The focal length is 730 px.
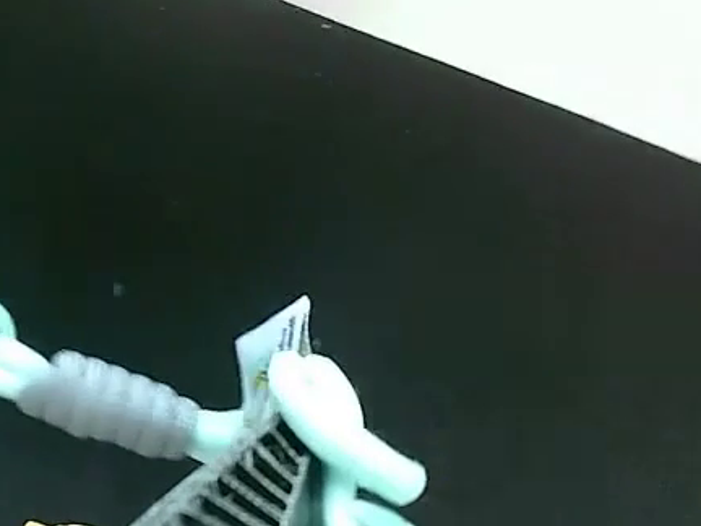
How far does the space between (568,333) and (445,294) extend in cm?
7.0

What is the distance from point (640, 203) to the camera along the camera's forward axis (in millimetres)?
427

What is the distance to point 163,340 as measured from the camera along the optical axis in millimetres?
380

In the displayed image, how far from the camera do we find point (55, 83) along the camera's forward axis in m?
0.456

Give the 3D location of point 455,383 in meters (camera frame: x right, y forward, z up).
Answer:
(0.054, 0.372, -0.062)

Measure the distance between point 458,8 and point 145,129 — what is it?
0.661 ft

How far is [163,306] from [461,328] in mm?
156

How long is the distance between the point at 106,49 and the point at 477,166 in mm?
236

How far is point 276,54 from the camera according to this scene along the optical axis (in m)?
0.472

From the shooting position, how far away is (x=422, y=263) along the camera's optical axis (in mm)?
405

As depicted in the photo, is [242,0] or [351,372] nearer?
[351,372]

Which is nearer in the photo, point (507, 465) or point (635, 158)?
point (507, 465)

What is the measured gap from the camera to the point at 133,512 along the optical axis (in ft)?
1.117

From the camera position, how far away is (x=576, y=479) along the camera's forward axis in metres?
0.350

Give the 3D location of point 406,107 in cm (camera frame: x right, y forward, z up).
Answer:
(3.5, 45.6, 9.6)

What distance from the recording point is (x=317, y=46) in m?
0.476
